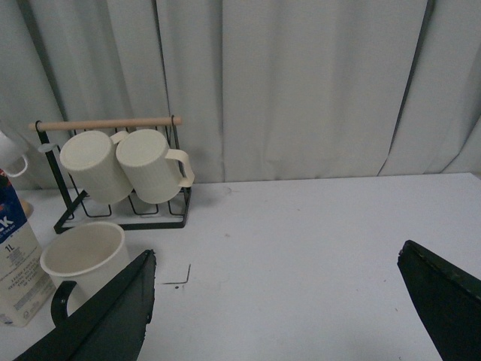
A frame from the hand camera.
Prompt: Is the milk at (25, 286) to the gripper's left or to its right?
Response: left

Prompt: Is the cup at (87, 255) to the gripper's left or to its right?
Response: left

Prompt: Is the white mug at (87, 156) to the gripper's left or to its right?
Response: left

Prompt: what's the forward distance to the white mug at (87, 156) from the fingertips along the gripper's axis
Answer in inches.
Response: 12.1

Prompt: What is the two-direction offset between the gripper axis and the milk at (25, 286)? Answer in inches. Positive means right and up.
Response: (-10.7, -8.7)

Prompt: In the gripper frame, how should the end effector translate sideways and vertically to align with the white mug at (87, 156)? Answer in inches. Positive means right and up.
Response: (-8.9, -4.2)

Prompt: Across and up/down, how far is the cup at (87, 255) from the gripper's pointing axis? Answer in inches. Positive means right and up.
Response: (-8.5, -8.5)

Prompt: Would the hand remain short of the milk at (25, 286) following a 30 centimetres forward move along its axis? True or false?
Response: false

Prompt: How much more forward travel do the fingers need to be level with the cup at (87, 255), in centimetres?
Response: 22.4

